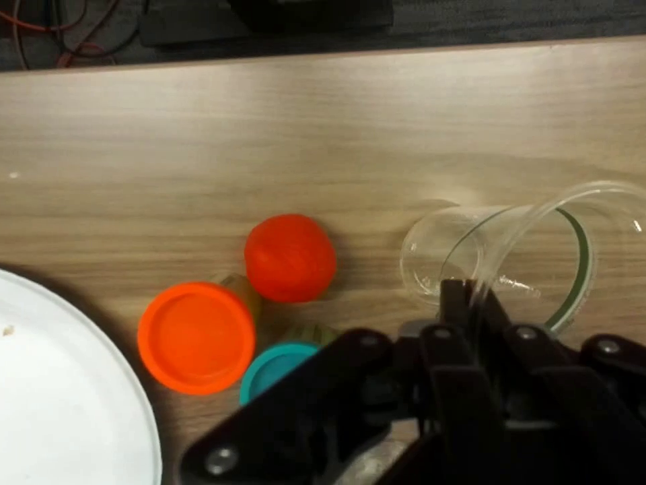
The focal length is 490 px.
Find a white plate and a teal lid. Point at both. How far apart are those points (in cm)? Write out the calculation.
White plate: pixel (49, 422), depth ~ 28.1 cm
Teal lid: pixel (282, 358), depth ~ 22.6 cm
Gap across the image ~ 15.0 cm
Depth gap = 28.1 - 22.6 = 5.5 cm
Distance = sqrt(gap across the image**2 + depth gap**2) = sqrt(15.0**2 + 5.5**2) = 16.0 cm
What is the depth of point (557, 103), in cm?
26.0
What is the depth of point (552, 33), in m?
1.27
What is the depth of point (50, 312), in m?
0.25
